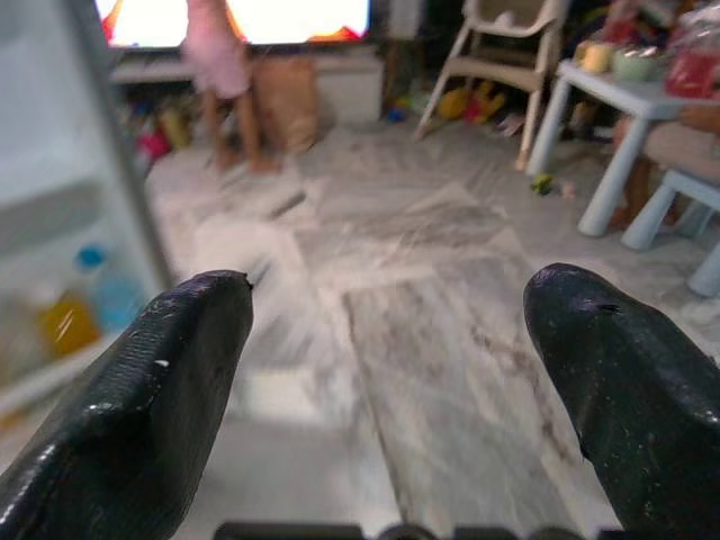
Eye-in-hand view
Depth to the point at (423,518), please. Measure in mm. Its depth is about 841 mm.
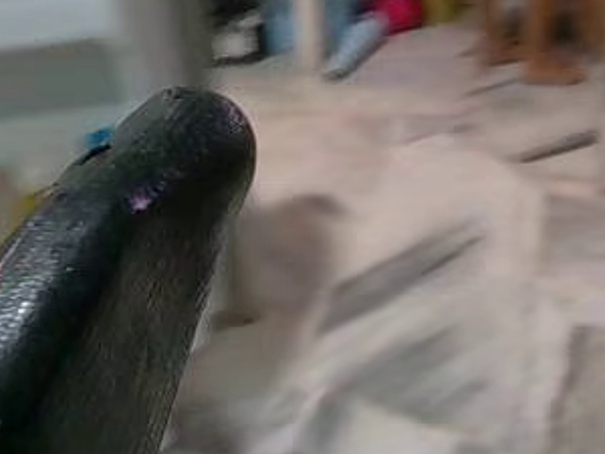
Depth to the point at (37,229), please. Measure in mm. Its depth is about 71 mm.
